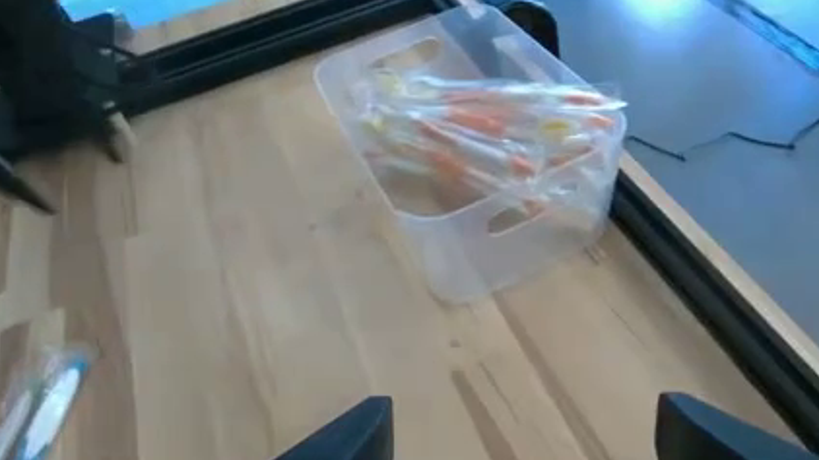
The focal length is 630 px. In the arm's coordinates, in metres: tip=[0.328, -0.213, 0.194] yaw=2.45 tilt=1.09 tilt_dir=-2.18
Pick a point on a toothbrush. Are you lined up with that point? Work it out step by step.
Toothbrush: pixel (65, 385)
Spot straight below the gripper: below the image
Offset right in the image ≈ -0.294 m
Offset up in the image ≈ 0.159 m
Image right, in the arm's axes = (cos(yaw), sin(yaw)) = (cos(2.45), sin(2.45)) = (-0.770, 0.638)
Image up, in the arm's axes = (-sin(yaw), cos(yaw)) = (-0.638, -0.770)
Move = offset right × image right + offset up × image up = -0.294 × (-0.770, 0.638) + 0.159 × (-0.638, -0.770) = (0.125, -0.310) m
Target = tip + move = (0.328, -0.213) + (0.125, -0.310) = (0.453, -0.523) m
Distance to move = √(0.125² + (-0.310)²) = 0.334 m
Lined up (within 0.02 m)? 0.334 ≥ 0.02, so no
